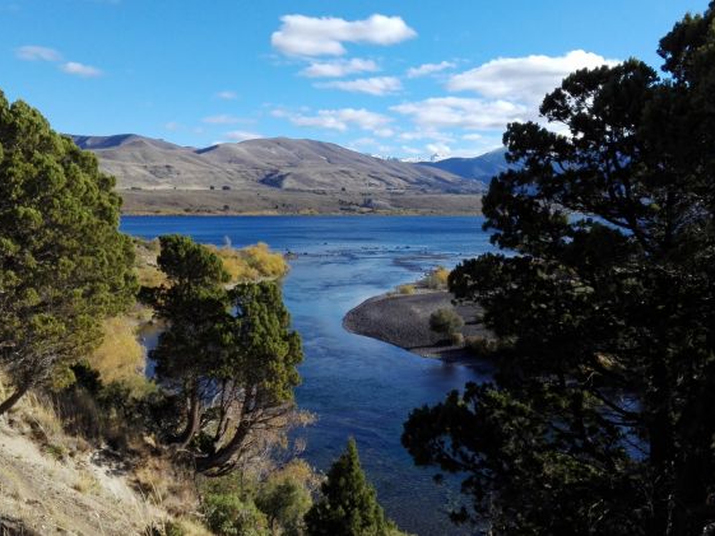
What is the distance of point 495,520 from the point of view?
32.0 feet

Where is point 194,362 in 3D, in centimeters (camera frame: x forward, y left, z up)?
(1892, 502, -290)

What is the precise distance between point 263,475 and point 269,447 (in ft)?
3.30

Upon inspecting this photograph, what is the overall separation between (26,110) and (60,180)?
7.03ft

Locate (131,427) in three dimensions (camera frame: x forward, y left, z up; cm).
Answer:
(1960, 720, -509)

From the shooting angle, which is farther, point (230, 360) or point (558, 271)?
point (230, 360)

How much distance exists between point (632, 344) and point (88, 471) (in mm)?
12635

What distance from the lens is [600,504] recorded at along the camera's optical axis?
30.0 feet

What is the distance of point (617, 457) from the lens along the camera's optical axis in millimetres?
10181

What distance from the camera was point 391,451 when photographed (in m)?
26.5

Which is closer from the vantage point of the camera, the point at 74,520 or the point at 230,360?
the point at 74,520

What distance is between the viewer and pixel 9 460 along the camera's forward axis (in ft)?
42.6

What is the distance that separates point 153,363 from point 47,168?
24.9 m

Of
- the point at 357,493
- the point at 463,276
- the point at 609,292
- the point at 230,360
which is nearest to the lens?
the point at 609,292

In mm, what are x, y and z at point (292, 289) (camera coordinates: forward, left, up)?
(65644, 6921, -2312)

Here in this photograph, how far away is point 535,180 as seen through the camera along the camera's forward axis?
398 inches

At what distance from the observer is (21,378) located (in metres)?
14.0

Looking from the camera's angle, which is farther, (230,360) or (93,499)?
(230,360)

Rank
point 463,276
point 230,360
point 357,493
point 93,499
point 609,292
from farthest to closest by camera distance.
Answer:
point 230,360
point 357,493
point 93,499
point 463,276
point 609,292

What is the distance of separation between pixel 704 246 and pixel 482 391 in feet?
14.4

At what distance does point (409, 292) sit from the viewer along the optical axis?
62.6m

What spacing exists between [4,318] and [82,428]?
694 cm

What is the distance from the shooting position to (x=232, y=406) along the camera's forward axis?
2356cm
